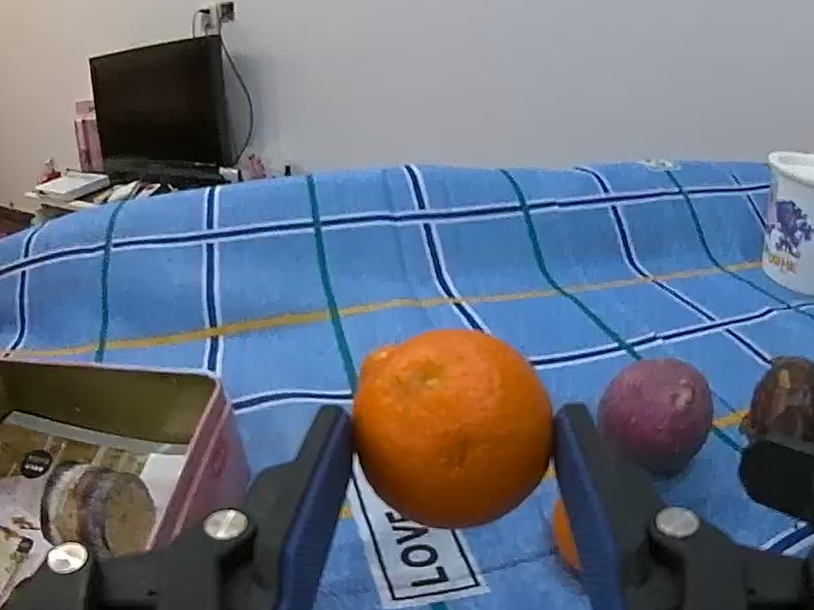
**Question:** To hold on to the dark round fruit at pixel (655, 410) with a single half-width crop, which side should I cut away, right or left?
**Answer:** Left

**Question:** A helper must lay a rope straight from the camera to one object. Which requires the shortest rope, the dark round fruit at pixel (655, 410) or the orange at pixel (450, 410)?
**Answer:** The orange

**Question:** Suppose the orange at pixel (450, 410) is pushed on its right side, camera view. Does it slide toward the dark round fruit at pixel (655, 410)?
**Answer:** No

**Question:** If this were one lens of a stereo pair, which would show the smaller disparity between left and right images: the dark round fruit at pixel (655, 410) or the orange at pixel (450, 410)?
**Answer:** The dark round fruit

